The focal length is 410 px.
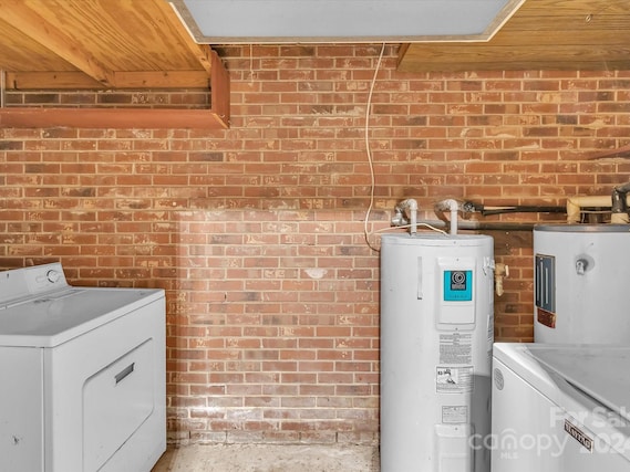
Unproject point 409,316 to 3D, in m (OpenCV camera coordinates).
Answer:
(0.43, 0.37, 1.90)

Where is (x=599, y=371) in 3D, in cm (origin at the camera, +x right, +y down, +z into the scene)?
(74, 36, 108)

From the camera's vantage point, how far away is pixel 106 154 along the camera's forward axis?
237 cm

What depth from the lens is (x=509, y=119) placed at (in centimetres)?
235

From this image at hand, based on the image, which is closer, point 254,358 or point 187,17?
point 187,17

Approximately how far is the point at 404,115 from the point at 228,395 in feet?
6.27

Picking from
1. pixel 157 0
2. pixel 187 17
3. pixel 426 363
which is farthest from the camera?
pixel 426 363

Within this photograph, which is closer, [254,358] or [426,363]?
[426,363]

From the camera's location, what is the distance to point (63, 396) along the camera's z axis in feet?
4.38

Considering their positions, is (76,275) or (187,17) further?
(76,275)

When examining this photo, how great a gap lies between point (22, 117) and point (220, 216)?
43.2 inches

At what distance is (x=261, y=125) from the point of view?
7.76ft

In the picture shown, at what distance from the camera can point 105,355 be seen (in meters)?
1.58

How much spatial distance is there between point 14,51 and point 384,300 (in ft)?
7.52

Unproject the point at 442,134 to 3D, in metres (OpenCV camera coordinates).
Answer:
(0.73, -0.58, 2.36)

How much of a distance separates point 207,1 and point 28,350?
1.21m

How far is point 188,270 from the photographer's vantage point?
7.77ft

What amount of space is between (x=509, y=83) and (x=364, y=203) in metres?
1.07

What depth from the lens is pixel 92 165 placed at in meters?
2.37

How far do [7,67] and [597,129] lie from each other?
3380 mm

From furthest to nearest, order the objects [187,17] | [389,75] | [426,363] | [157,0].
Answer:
[389,75]
[426,363]
[157,0]
[187,17]

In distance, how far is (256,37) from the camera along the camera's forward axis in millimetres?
1424

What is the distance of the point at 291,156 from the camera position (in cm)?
237
